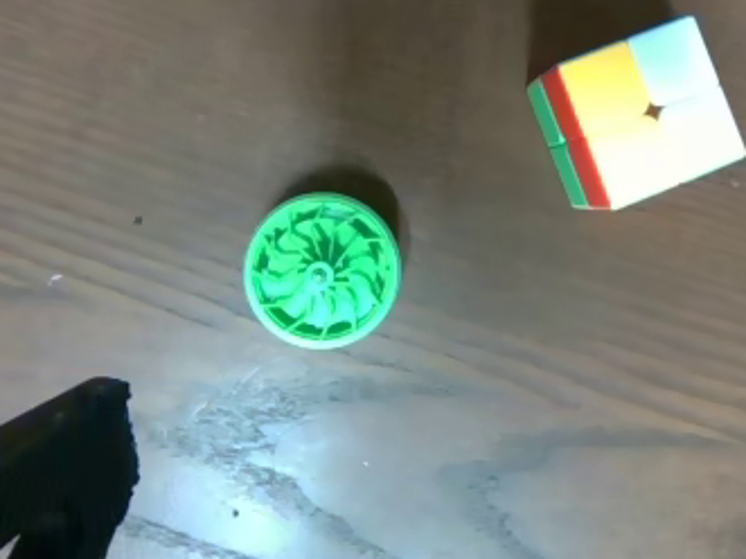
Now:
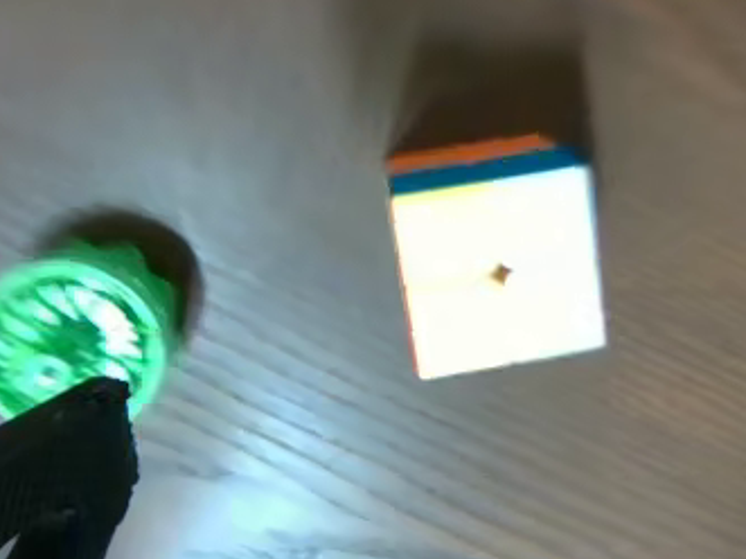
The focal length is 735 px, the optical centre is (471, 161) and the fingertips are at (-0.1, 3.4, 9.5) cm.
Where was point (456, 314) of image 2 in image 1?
[628, 149]
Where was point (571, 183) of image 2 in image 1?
[687, 28]
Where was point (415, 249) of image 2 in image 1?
[585, 102]
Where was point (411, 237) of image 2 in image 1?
[579, 93]
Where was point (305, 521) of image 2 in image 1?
[532, 422]
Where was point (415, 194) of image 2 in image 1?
[577, 60]
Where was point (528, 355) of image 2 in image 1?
[692, 175]
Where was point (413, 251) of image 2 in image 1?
[583, 104]
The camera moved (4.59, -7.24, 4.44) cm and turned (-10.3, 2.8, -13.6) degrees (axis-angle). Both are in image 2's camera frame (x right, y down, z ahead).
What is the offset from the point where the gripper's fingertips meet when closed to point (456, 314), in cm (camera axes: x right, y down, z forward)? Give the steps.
Match in image 1: (628, 149)
Lens distortion: small
With the camera's turn undone = (628, 149) rotated by (10.3, -2.8, 13.6) degrees = (607, 51)
Parallax in y = 51 - 314 = -263 px
Pixels from centre = 51 - 161 = -110 px
Depth = (focal length · move down - pixels from centre · move ahead) / parallax = (735 · (-7.24) - (-110) · 4.44) / (-263) = (-5321.4 - (-488.4)) / (-263) = -4833 / (-263) = 18.4 cm
Right of the camera = (x - centre x) · depth / focal length = (456 - 471) · 18.4 / 735 = -0.4 cm
Down from the camera = (y - centre y) · depth / focal length = (314 - 161) · 18.4 / 735 = 3.8 cm
From the fingertips = (right, down, depth) - fingertips = (-0.4, 3.8, 18.4) - (-0.1, 3.4, 9.5) = (-0.3, 0.4, 8.9) cm
Is that point where the fingertips would close? no
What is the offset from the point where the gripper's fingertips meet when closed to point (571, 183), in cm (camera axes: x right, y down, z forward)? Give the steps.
Match in image 1: (687, 28)
Lens distortion: small
With the camera's turn undone = (687, 28) rotated by (10.3, -2.8, 13.6) degrees = (699, -57)
Parallax in y = -57 - 183 = -240 px
Pixels from centre = -57 - 161 = -218 px
Depth = (focal length · move down - pixels from centre · move ahead) / parallax = (735 · (-7.24) - (-218) · 4.44) / (-240) = (-5321.4 - (-967.92)) / (-240) = -4353.48 / (-240) = 18.1 cm
Right of the camera = (x - centre x) · depth / focal length = (571 - 471) · 18.1 / 735 = 2.5 cm
Down from the camera = (y - centre y) · depth / focal length = (183 - 161) · 18.1 / 735 = 0.5 cm
From the fingertips = (right, down, depth) - fingertips = (2.5, 0.5, 18.1) - (-0.1, 3.4, 9.5) = (2.6, -2.9, 8.6) cm
Is that point where the fingertips would close? no
